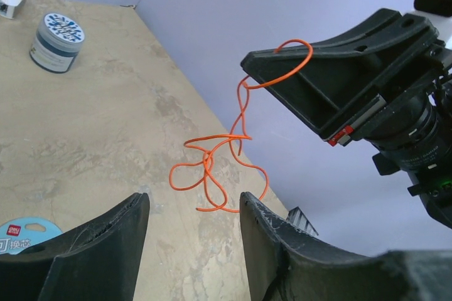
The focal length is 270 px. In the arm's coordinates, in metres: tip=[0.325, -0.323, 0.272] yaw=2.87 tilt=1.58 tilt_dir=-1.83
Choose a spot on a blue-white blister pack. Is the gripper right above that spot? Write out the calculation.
Blue-white blister pack: at (26, 231)
Spot straight below the gripper: (52, 300)
Gap right in the picture ≈ -0.054 m
Gap up in the picture ≈ 0.063 m
Picture right, in the arm's axes = (cos(yaw), sin(yaw)) = (cos(2.87), sin(2.87)) = (-0.963, 0.268)
Picture up, in the arm's axes = (-sin(yaw), cos(yaw)) = (-0.268, -0.963)
Move = gap right × picture right + gap up × picture up = -0.054 × (-0.963, 0.268) + 0.063 × (-0.268, -0.963) = (0.035, -0.075) m
New position = tip + move = (0.325, -0.323) + (0.035, -0.075) = (0.360, -0.398) m
Length of the move = √(0.035² + (-0.075)²) = 0.083 m
Lined up (within 0.02 m)? 0.083 ≥ 0.02, so no
